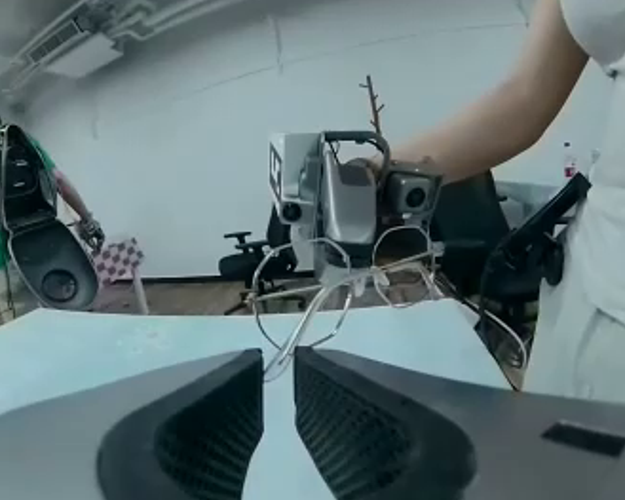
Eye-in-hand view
Depth order question: does the point at (475, 54) come after the point at (187, 111) going away from the camera? Return a boolean. false
What's the range from the camera to the point at (422, 246)? Tell me briefly. Somewhere near 0.25 m.
Let me know the depth of the point at (145, 90). Answer in a sentence. Its depth is about 2.71 m.
Distance of the point at (251, 154) from the lens? Tell me briefly. About 2.79 m from the camera.
Say the depth of the point at (56, 124). Answer in a sentence. Its depth is about 2.96 m.
I want to know how far the point at (95, 181) is from the camera. Answer in a sentence. It's roughly 3.10 m from the lens.
